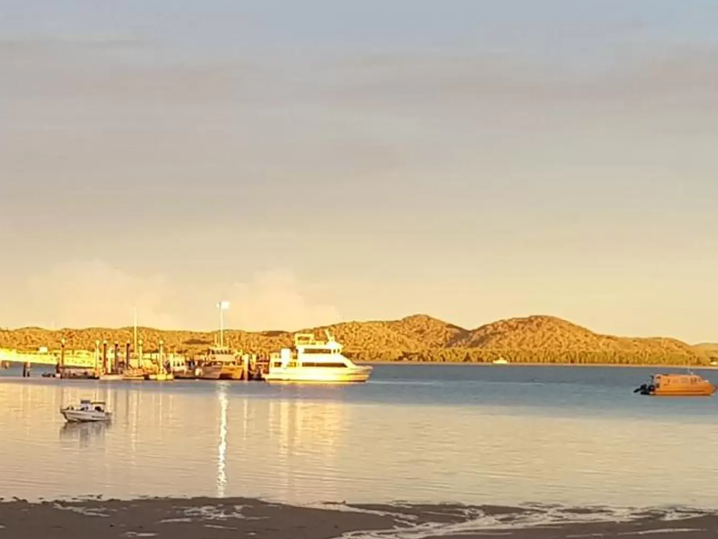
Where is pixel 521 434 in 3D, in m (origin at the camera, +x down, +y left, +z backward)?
(8.55, -8.32, -69.11)

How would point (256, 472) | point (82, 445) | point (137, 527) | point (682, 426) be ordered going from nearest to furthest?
point (137, 527), point (256, 472), point (82, 445), point (682, 426)

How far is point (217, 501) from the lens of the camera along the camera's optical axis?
35.5 meters

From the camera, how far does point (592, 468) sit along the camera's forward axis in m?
49.0

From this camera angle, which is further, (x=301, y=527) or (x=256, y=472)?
(x=256, y=472)

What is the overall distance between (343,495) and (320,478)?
550cm

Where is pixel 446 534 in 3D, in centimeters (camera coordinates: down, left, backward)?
(600, -198, -2992)

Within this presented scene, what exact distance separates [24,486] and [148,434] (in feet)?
94.7

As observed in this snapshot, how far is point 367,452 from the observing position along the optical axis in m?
55.5

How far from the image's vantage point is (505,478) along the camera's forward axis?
145 feet

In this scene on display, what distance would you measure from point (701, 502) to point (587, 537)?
916cm

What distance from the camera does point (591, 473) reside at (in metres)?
46.8

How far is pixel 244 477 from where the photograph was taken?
1702 inches

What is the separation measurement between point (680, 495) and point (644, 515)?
18.6 ft

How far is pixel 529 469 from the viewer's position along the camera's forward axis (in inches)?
1882

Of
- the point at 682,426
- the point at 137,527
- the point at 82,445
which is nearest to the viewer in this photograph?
the point at 137,527

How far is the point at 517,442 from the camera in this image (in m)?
62.6

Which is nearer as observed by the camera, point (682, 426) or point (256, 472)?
point (256, 472)

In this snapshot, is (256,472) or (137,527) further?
(256,472)

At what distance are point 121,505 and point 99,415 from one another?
4082cm

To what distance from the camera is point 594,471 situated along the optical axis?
47825 millimetres

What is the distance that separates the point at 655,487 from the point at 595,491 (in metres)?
2.97

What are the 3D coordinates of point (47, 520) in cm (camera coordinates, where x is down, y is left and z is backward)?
(589, 730, -3015)
